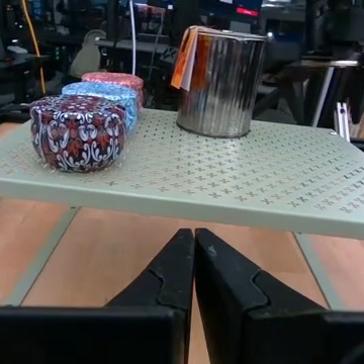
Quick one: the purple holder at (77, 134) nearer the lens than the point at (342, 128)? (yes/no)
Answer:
yes
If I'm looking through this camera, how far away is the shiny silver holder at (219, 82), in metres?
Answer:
0.287
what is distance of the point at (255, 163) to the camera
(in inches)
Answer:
10.0
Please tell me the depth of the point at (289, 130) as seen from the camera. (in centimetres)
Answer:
35.5
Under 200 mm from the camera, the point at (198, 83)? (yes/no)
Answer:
no
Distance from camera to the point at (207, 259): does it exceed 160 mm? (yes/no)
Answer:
no
